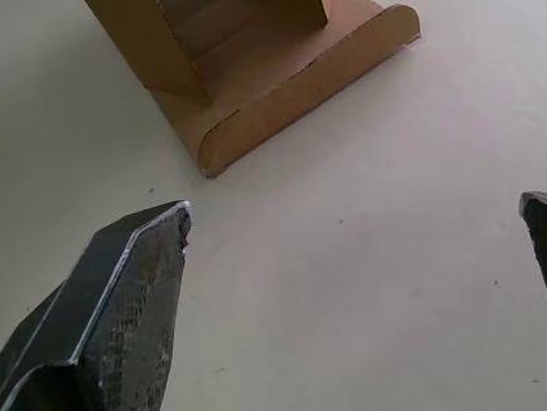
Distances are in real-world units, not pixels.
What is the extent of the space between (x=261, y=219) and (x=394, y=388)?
71 mm

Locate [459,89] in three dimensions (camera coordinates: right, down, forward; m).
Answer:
(0.066, -0.041, 0.174)

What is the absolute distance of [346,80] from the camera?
19.3cm

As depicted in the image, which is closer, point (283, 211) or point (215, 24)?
point (283, 211)

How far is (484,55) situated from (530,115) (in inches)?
1.31

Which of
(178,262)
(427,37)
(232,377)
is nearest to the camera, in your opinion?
(178,262)

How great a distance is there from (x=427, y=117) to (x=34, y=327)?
0.14 metres

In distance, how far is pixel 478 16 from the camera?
189 mm

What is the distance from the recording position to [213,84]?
0.710 feet

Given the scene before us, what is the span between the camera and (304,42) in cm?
21.3

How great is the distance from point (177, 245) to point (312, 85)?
11.4 cm

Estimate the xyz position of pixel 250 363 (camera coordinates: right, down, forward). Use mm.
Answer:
(-6, 44, 146)

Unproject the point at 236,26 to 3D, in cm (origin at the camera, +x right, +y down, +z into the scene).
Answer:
(-1.7, -8.2, 23.4)

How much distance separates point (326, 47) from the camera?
0.20m

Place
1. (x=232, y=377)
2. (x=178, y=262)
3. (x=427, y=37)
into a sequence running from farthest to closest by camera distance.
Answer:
(x=427, y=37) → (x=232, y=377) → (x=178, y=262)

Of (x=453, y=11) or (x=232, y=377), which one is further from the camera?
(x=453, y=11)

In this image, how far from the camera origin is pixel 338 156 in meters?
0.18

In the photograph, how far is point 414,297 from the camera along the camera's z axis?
139 millimetres

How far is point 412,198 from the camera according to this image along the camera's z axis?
0.515 feet

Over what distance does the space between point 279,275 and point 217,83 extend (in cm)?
9.6

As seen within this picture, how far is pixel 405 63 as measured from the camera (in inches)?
7.46

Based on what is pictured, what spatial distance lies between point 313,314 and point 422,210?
0.150ft
